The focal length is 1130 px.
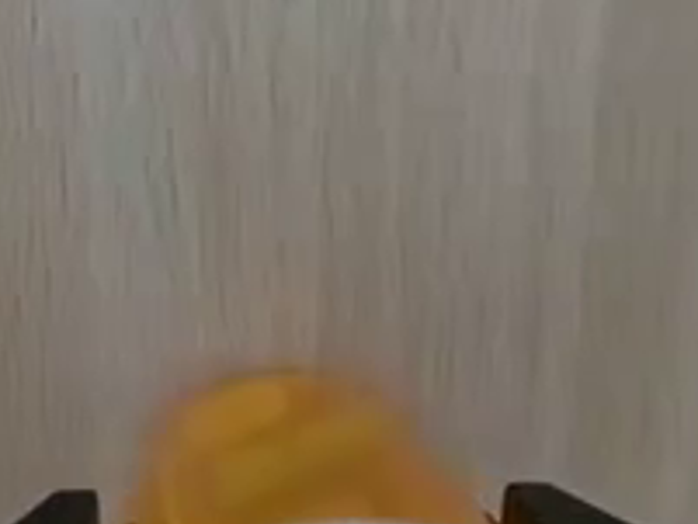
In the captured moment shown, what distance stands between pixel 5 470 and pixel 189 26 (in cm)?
5.6

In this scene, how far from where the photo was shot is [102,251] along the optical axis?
128 millimetres

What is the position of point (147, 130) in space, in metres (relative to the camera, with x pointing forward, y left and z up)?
(0.128, 0.023, 0.015)

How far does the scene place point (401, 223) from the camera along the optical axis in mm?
134

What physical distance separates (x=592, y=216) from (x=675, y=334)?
0.058 ft

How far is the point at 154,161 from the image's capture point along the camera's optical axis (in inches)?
5.05

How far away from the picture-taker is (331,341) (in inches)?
5.26

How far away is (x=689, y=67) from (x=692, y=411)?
0.132ft

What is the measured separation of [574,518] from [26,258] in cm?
6.7

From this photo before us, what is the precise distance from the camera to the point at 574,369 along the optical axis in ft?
0.455

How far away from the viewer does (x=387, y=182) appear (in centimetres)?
13.3

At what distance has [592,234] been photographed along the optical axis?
0.137 meters

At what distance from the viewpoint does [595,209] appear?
0.137 m

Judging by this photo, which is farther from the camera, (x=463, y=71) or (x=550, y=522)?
(x=463, y=71)

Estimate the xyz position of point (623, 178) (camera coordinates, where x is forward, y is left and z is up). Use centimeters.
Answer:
(13.7, -3.1, 0.9)

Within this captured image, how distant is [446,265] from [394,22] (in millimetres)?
28

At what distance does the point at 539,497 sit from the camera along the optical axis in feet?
0.348

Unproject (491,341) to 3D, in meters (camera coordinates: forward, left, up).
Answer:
(0.137, -0.016, -0.010)

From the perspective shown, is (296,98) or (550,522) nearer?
(550,522)

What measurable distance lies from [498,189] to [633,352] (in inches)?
1.02
